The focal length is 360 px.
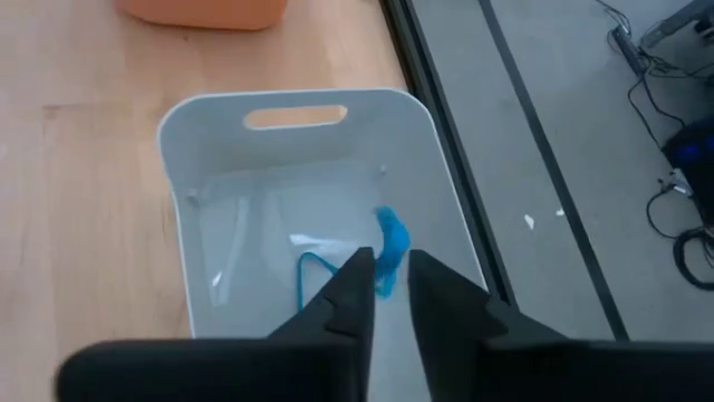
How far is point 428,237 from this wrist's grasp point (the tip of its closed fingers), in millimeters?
113

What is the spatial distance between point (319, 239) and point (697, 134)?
2.286 meters

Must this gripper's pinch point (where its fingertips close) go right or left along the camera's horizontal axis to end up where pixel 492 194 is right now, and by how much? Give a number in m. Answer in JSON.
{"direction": "right", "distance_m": 0.510}

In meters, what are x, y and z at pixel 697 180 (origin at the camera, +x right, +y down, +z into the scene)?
(1.663, -0.111, 1.758)

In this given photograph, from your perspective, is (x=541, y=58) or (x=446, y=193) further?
(x=541, y=58)

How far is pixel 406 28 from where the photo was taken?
0.312 meters

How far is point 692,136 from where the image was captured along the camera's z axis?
176.6cm

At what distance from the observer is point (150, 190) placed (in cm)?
22.3

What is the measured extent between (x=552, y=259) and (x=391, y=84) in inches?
53.10

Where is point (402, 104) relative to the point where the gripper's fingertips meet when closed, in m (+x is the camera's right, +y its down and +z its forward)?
(0.014, -0.074, 0.096)

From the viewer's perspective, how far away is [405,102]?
20.4cm

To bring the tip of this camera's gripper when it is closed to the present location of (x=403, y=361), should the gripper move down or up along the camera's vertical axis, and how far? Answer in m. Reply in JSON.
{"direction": "down", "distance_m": 0.084}

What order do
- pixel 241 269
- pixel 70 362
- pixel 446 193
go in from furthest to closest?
1. pixel 241 269
2. pixel 446 193
3. pixel 70 362

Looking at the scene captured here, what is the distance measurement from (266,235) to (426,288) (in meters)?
0.167

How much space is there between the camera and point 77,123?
8.70 inches

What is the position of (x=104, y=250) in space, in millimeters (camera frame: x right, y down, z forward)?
(-145, 27, 205)

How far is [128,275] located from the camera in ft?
0.674

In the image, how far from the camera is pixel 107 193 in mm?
215

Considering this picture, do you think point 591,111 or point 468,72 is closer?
point 468,72

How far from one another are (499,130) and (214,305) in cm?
152.0

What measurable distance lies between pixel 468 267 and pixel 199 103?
155 millimetres

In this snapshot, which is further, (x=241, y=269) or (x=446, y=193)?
(x=241, y=269)

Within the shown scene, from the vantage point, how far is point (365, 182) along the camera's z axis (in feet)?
0.872

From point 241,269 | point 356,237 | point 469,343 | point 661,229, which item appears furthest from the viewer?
point 661,229

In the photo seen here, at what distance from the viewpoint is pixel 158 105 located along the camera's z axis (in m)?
0.240

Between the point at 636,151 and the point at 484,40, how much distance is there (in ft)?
3.057

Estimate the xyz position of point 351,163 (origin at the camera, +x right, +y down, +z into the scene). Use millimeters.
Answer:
(-5, -29, 266)
